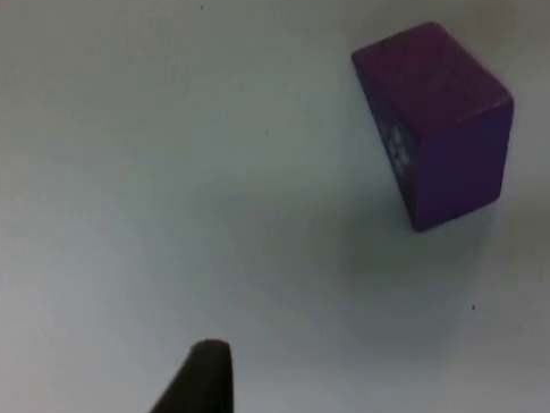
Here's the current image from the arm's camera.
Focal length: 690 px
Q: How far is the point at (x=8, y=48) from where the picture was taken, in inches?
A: 7.5
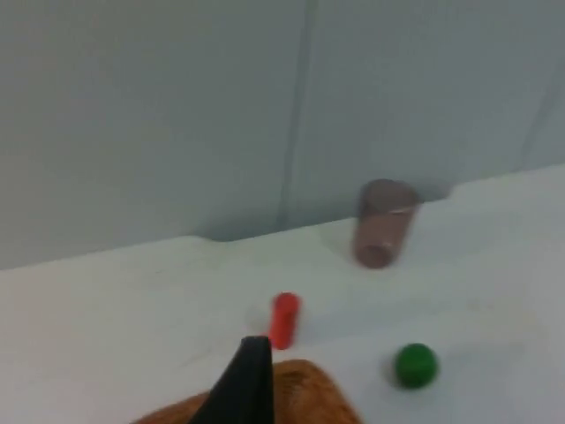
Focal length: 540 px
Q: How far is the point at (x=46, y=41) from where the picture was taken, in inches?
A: 20.6
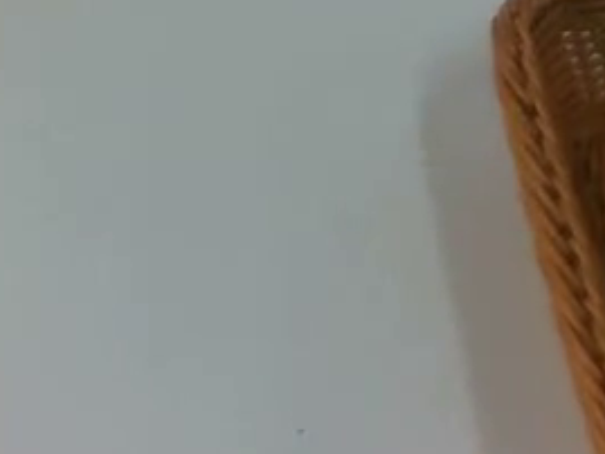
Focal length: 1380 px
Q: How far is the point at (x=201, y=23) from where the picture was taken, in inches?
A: 24.0
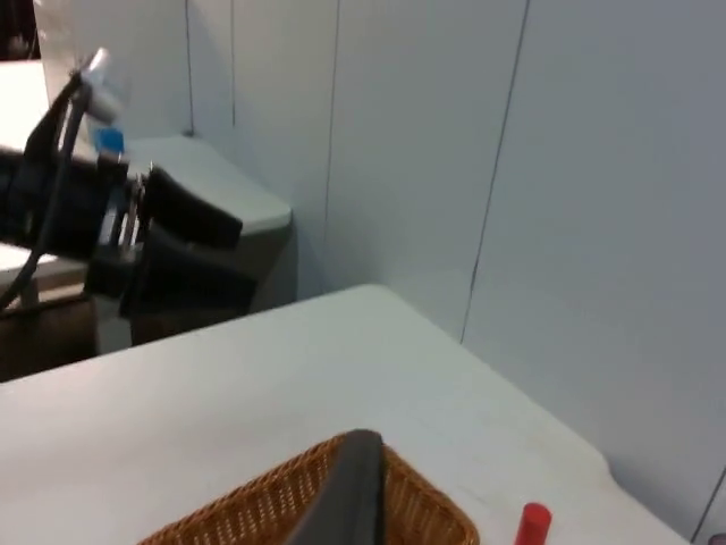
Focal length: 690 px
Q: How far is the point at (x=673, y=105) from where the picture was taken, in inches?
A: 28.3
